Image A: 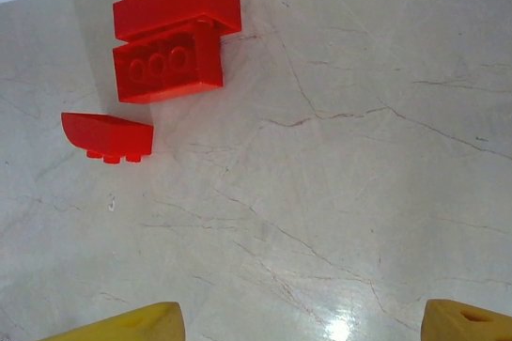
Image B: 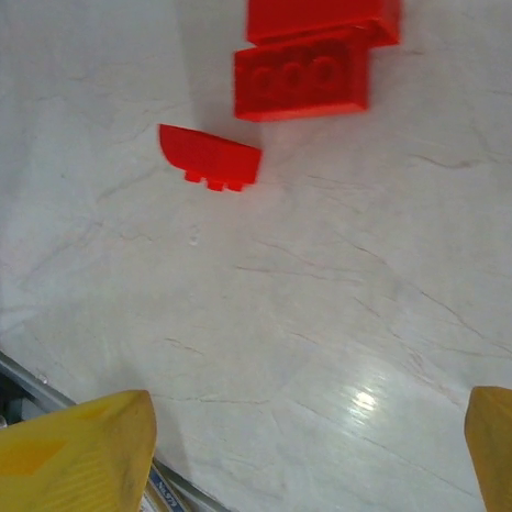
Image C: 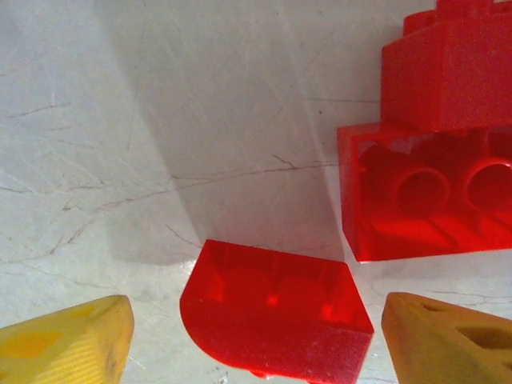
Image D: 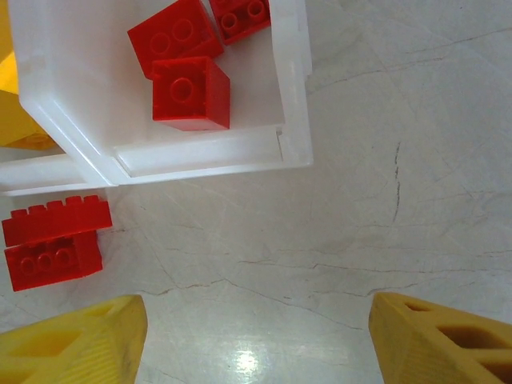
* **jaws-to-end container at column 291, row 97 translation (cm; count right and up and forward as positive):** [+1.5, +5.0, +6.8]
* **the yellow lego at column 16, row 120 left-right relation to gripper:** left
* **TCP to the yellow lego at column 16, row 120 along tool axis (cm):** 13.4
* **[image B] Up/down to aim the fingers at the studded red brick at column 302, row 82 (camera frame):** up
